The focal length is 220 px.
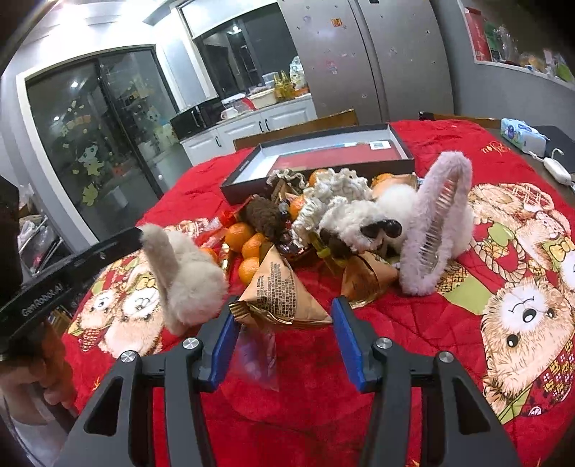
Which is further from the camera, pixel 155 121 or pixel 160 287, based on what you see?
pixel 155 121

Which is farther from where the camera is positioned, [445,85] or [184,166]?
[184,166]

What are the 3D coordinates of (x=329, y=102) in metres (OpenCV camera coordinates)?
(0.252, -0.829, 1.088)

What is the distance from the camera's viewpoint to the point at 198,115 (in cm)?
161.4

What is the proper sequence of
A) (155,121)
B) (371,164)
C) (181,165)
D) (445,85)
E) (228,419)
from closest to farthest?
(228,419), (371,164), (445,85), (155,121), (181,165)

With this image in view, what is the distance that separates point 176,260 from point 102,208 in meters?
1.662

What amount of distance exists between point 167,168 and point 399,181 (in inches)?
87.26

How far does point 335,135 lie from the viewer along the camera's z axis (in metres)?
0.439

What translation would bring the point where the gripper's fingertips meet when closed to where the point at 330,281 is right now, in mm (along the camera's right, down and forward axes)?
(39, -2, 70)

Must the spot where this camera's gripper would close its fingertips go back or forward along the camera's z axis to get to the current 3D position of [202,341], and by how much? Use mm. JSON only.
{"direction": "back", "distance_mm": 52}

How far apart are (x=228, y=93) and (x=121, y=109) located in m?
1.100

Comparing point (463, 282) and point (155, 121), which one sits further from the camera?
point (155, 121)

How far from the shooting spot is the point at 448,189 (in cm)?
13.6

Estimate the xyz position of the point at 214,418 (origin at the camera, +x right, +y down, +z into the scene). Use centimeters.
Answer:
(-5.6, 13.6, 12.5)

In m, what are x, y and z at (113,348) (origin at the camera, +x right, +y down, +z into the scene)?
(-0.231, 0.139, 0.201)

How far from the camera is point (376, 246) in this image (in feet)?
0.391

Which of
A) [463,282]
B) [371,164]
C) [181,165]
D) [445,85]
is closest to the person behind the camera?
[463,282]

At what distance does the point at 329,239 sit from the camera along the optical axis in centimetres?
14.4

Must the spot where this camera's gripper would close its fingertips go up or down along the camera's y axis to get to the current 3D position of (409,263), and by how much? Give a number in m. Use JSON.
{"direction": "up", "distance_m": 0.021}

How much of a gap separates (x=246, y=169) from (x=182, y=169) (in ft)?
6.580

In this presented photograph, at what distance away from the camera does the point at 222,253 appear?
268 mm

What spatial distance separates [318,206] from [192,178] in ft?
1.875

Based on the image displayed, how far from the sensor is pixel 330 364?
141 millimetres

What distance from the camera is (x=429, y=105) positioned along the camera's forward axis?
2.997 feet

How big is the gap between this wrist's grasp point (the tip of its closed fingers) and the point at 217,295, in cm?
7.3

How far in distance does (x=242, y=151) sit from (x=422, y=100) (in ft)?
3.641

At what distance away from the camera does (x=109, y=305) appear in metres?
0.271
